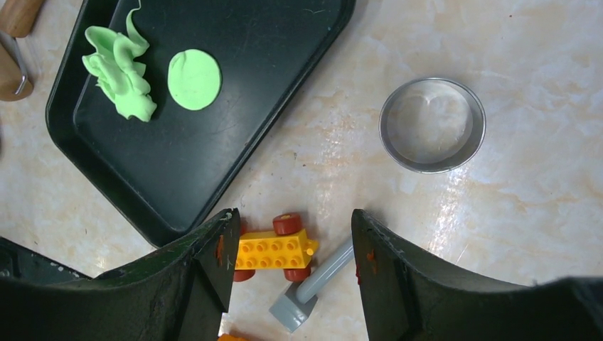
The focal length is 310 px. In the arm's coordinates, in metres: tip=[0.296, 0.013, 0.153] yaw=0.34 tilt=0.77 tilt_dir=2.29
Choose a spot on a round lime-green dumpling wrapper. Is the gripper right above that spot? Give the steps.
Round lime-green dumpling wrapper: at (193, 71)
Spot straight below the gripper: (347, 171)
Gap right in the image ≈ -0.158 m
Gap up in the image ≈ 0.094 m
Image right, in the arm's axes = (cos(yaw), sin(yaw)) = (cos(0.34), sin(0.34)) = (0.943, 0.333)
Image up, in the arm's axes = (-sin(yaw), cos(yaw)) = (-0.333, 0.943)
Move = gap right × image right + gap up × image up = -0.158 × (0.943, 0.333) + 0.094 × (-0.333, 0.943) = (-0.180, 0.036) m
Goal = tip + move = (0.296, 0.013) + (-0.180, 0.036) = (0.116, 0.049) m
Distance to move = √((-0.180)² + 0.036²) = 0.184 m
Lined up (within 0.02 m)? 0.184 ≥ 0.02, so no
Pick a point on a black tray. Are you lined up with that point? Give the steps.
Black tray: at (162, 165)
Spot straight below the gripper: (347, 171)
Gap right in the image ≈ -0.215 m
Gap up in the image ≈ -0.006 m
Image right, in the arm's axes = (cos(yaw), sin(yaw)) = (cos(0.34), sin(0.34)) = (0.943, 0.333)
Image up, in the arm's axes = (-sin(yaw), cos(yaw)) = (-0.333, 0.943)
Move = gap right × image right + gap up × image up = -0.215 × (0.943, 0.333) + (-0.006) × (-0.333, 0.943) = (-0.201, -0.077) m
Goal = tip + move = (0.296, 0.013) + (-0.201, -0.077) = (0.095, -0.064) m
Distance to move = √((-0.201)² + (-0.077)²) = 0.215 m
Lined up (within 0.02 m)? 0.215 ≥ 0.02, so no
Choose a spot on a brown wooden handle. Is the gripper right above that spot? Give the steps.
Brown wooden handle: at (25, 14)
Spot straight below the gripper: (347, 171)
Gap right in the image ≈ -0.375 m
Gap up in the image ≈ 0.166 m
Image right, in the arm's axes = (cos(yaw), sin(yaw)) = (cos(0.34), sin(0.34)) = (0.943, 0.333)
Image up, in the arm's axes = (-sin(yaw), cos(yaw)) = (-0.333, 0.943)
Move = gap right × image right + gap up × image up = -0.375 × (0.943, 0.333) + 0.166 × (-0.333, 0.943) = (-0.409, 0.032) m
Goal = tip + move = (0.296, 0.013) + (-0.409, 0.032) = (-0.113, 0.045) m
Distance to move = √((-0.409)² + 0.032²) = 0.410 m
Lined up (within 0.02 m)? 0.410 ≥ 0.02, so no
